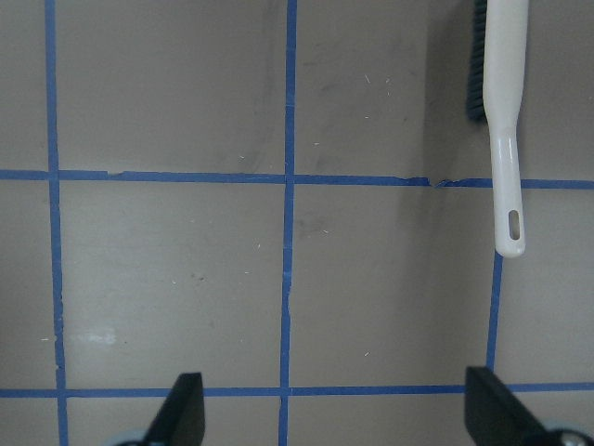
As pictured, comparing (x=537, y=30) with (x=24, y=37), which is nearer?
(x=24, y=37)

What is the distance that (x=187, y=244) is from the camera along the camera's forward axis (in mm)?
462

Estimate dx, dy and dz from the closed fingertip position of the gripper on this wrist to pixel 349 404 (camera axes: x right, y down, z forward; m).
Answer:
(0.047, 0.149, 0.336)

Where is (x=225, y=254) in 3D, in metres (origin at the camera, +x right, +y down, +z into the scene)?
(-0.078, 0.032, 0.466)

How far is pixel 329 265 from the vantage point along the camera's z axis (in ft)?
1.555

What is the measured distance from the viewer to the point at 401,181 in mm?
467

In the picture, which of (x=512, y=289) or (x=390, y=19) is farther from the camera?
(x=512, y=289)

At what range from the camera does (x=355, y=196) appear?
1.530 feet

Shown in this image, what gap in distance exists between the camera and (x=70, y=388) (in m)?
0.474

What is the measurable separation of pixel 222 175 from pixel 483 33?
0.312 m

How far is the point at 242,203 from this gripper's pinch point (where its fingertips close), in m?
0.318

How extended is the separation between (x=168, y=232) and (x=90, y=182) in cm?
9.4

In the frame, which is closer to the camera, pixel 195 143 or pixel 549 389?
pixel 195 143

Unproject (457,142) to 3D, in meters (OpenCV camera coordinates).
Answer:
(0.172, -0.089, 0.466)

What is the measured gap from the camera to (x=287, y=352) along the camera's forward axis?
0.484 meters

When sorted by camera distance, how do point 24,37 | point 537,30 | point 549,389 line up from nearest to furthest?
point 24,37, point 537,30, point 549,389

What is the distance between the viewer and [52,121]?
1.434 feet

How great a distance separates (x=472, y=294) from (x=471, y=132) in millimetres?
180

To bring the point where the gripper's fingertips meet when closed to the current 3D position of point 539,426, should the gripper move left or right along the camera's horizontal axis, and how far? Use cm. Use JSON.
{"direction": "right", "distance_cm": 5.1}

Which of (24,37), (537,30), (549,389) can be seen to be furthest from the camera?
(549,389)

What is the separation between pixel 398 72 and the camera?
45.3 centimetres

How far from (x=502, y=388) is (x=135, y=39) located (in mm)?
446

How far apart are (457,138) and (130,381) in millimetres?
446

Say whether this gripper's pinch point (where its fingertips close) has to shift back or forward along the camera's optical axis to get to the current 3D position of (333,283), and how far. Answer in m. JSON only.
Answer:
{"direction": "forward", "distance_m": 0.317}

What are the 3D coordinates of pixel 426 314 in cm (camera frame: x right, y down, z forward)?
(14.5, 10.2, 48.8)

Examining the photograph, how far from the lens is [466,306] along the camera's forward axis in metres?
0.490

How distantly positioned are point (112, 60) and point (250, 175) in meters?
0.178
